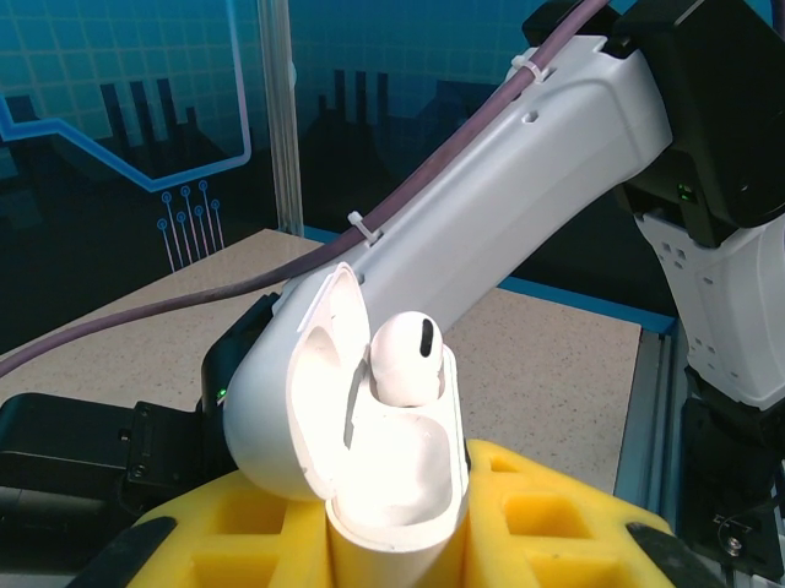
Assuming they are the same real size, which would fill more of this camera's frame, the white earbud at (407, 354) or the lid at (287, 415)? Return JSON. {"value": "the lid"}
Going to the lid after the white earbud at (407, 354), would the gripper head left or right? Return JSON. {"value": "left"}
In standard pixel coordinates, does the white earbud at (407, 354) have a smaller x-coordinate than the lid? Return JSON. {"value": "no"}
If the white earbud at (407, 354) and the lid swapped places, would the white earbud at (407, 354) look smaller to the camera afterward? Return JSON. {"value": "no"}
